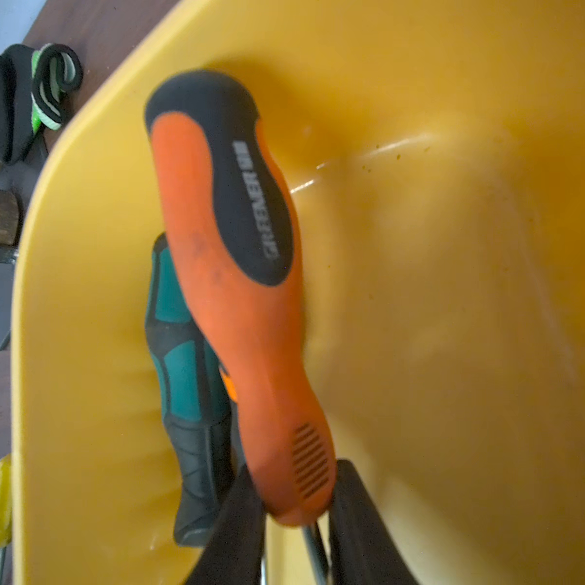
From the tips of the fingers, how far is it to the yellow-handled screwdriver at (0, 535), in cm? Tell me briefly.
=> About 28.2 cm.
